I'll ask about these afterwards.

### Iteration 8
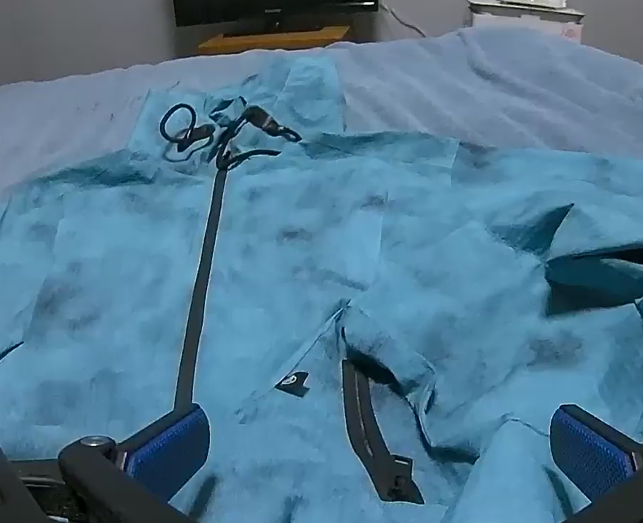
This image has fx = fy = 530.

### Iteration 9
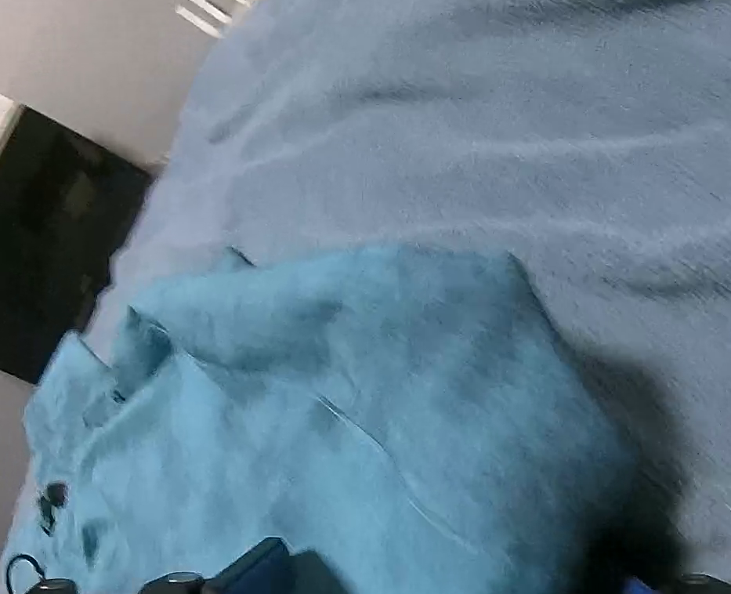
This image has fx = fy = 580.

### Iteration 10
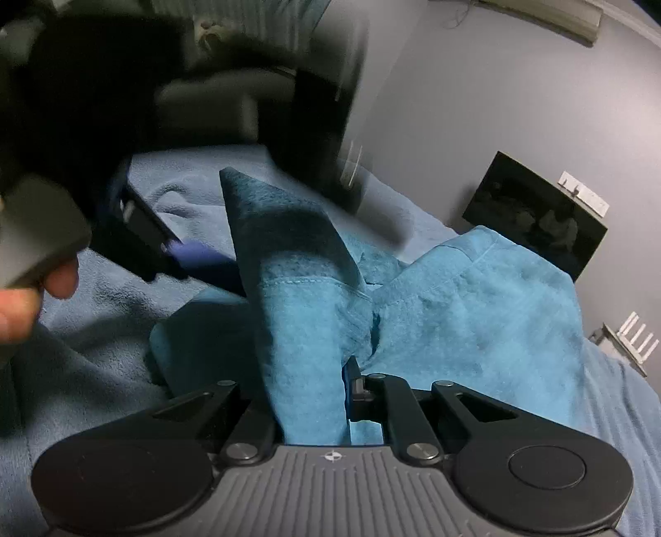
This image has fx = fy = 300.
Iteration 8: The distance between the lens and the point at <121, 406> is 36.6 cm.
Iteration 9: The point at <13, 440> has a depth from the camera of 187.3 cm.
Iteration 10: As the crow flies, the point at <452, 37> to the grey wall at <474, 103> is 63.6 cm.
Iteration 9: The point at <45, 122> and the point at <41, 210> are 25.5 cm apart.
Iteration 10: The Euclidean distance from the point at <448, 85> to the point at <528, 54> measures 69.9 cm.
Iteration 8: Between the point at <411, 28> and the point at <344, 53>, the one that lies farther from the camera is the point at <411, 28>.
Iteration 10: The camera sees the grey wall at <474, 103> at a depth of 175.7 cm.
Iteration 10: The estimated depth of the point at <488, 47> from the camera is 155.4 cm.
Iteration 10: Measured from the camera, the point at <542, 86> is 141.4 cm away.
